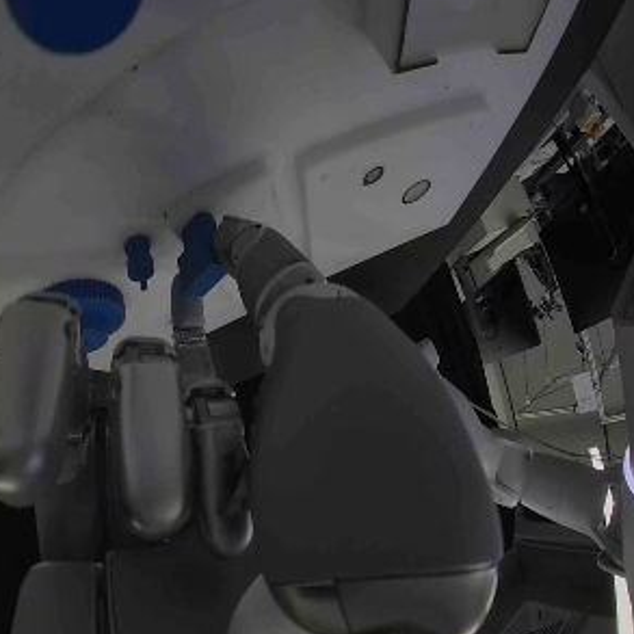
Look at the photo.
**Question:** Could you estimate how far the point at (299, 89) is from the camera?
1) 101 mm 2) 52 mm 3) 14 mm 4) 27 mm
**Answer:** 1

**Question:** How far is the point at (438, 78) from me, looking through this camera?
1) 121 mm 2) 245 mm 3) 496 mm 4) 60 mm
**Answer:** 1

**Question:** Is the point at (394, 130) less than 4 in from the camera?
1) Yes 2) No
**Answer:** 2

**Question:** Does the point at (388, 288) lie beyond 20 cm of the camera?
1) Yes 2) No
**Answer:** 1

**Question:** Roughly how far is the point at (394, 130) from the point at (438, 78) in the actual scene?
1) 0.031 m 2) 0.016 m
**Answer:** 1

